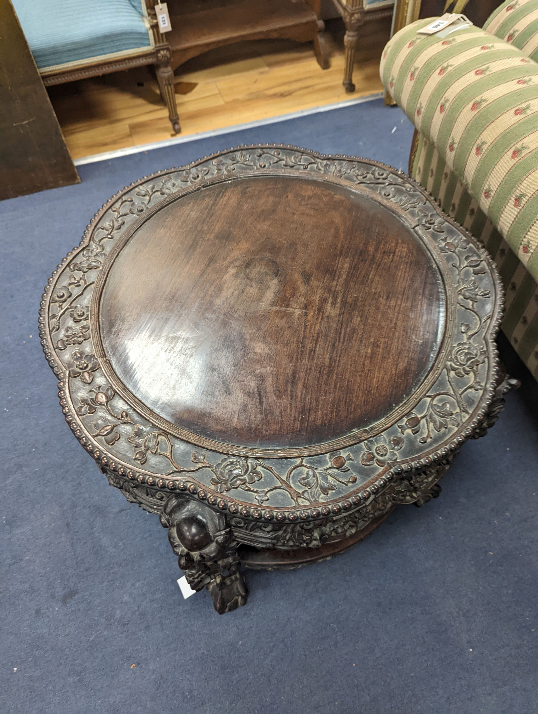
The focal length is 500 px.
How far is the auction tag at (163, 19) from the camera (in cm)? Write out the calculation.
Edge pixels: (158, 2), (164, 32)
Real size ≈ 12.0 cm
Size in pixels = √((164 - 158)² + (32 - 2)²) = 31 px
Depth = focal length × real size / size in pixels = 500 × 12.0 / 31 = 193.5 cm
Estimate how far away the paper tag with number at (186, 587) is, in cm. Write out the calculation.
Edge pixels: (179, 578), (190, 596)
Real size ≈ 4.9 cm
Size in pixels = √((190 - 179)² + (596 - 578)²) = 21 px
Depth = focal length × real size / size in pixels = 500 × 4.9 / 21 = 116.7 cm
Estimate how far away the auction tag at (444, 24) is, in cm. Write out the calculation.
Edge pixels: (417, 31), (467, 18)
Real size ≈ 15.1 cm
Size in pixels = √((467 - 417)² + (31 - 18)²) = 52 px
Depth = focal length × real size / size in pixels = 500 × 15.1 / 52 = 145.2 cm
